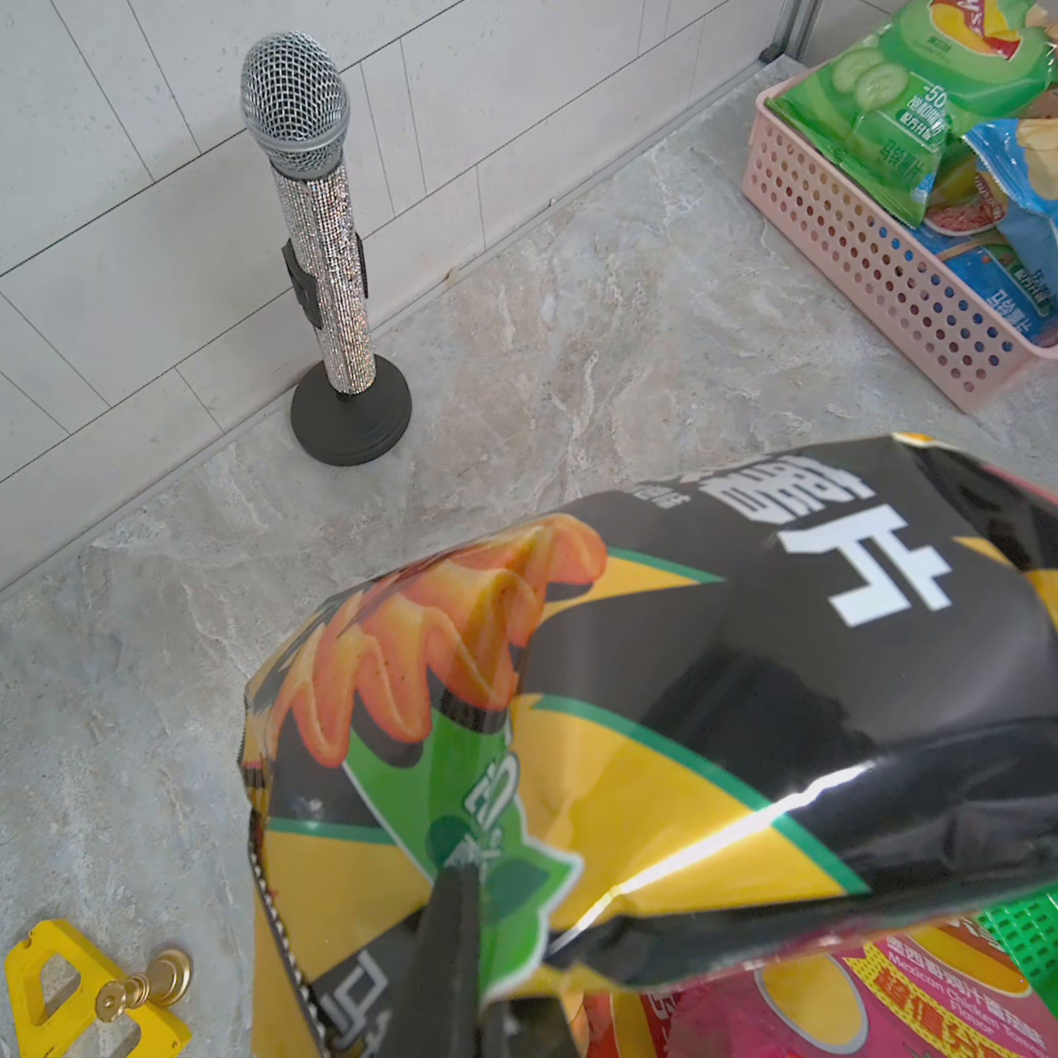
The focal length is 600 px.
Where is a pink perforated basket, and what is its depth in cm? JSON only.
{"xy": [927, 310], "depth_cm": 49.7}
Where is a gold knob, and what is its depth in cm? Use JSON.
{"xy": [162, 985], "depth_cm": 38.0}
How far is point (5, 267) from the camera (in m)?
0.404
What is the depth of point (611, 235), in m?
0.614
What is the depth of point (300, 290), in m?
0.395
